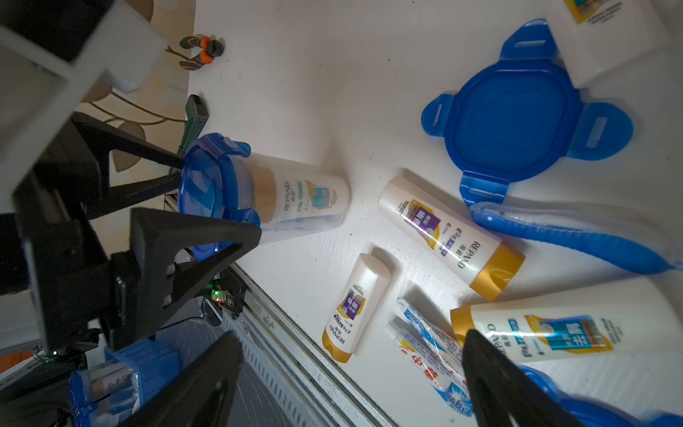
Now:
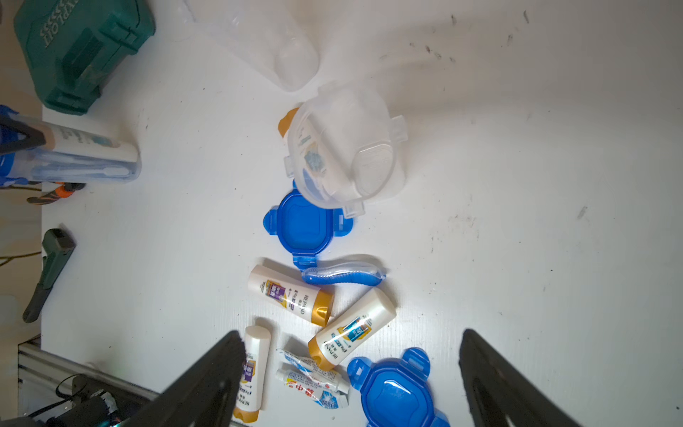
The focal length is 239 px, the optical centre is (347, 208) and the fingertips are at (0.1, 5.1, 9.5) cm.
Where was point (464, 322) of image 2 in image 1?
out of view
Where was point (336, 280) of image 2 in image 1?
[543, 237]
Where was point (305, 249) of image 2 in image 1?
[493, 169]
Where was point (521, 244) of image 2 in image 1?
out of view
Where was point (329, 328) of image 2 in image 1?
[504, 308]
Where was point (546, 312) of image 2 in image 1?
out of view
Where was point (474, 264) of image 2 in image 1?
out of view
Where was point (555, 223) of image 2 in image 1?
out of view
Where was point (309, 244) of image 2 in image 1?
[503, 163]
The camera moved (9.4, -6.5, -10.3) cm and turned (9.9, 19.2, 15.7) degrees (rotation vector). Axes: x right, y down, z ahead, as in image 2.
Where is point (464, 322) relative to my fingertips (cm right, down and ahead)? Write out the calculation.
In image 1: out of view, so can't triangulate
Depth by eye ≈ 27.2 cm
Right of the camera ≈ 13.3 cm
Down from the camera ≈ 12.1 cm
Offset = (right, down, depth) - fingertips = (13.3, 12.1, 27.2) - (0.1, 5.1, 9.5) = (13.2, 7.0, 17.7) cm
Would the fingertips close on that exact spot? no
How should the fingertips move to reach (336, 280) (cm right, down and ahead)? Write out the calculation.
In image 1: (543, 237)
Lens distortion: small
Corrected for the turn = (543, 237) rotated by (-9.9, -19.2, -15.7) degrees = (443, 235)
Shift in x = 443 - 336 = 107 px
Pixels from centre = 443 - 347 = 96 px
Depth = (focal length * move right - pixels from centre * move ahead) / shift = (239 * 9.4 - 96 * (-10.3)) / 107 = (2246.6 - (-988.8)) / 107 = 3235.4 / 107 = 30.2 cm
Right of the camera ≈ -1.4 cm
Down from the camera ≈ 8.5 cm
Offset = (right, down, depth) - fingertips = (-1.4, 8.5, 30.2) - (0.1, 5.1, 9.5) = (-1.5, 3.4, 20.7) cm
Would the fingertips close on that exact spot? no
